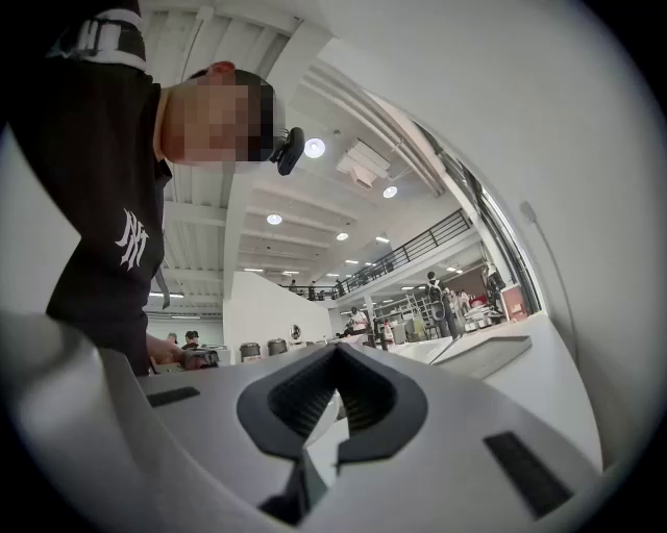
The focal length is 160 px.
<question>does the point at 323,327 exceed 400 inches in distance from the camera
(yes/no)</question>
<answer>No.</answer>
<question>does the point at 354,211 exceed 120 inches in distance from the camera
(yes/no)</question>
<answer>Yes.</answer>
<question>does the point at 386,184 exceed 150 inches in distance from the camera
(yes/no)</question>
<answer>Yes.</answer>
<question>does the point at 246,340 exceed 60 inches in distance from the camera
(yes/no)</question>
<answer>Yes.</answer>
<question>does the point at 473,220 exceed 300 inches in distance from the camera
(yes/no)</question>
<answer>No.</answer>
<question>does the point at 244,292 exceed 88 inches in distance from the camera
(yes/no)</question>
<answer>Yes.</answer>
